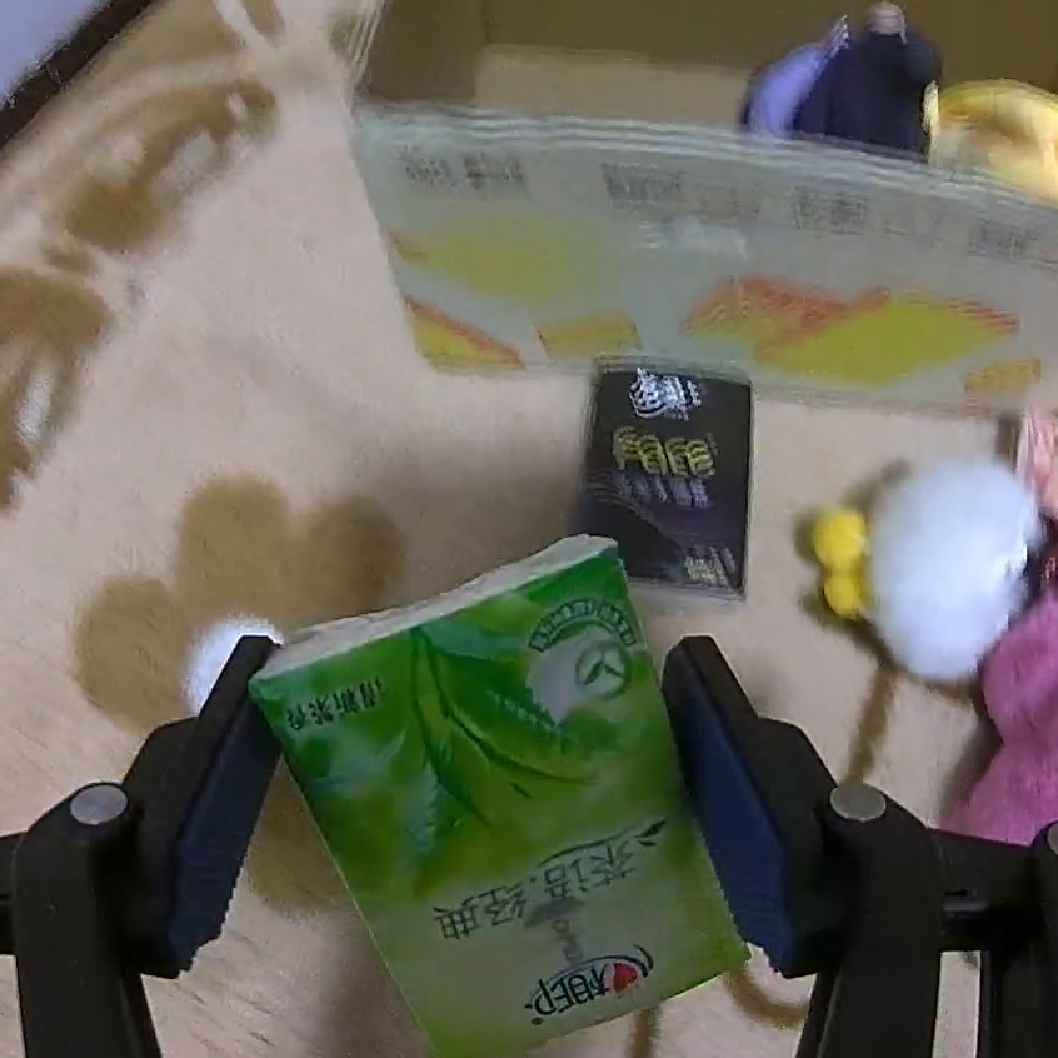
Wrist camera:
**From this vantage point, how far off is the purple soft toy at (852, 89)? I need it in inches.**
Close to 6.1 in.

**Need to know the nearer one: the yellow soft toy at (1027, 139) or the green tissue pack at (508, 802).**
The green tissue pack is in front.

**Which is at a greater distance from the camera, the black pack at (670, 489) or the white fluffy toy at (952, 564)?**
Probably the black pack.

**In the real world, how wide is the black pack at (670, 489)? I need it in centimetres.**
The black pack at (670, 489): about 4.6 cm.

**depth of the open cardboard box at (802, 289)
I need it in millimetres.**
It's about 167 mm away.

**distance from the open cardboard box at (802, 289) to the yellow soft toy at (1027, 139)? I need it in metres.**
0.085 m or so.

